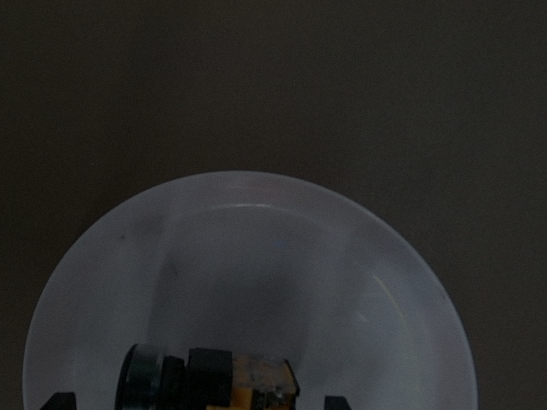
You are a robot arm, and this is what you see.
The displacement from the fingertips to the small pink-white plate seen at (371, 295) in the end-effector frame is 6.9 centimetres right, 4.1 centimetres up and 1.5 centimetres forward.
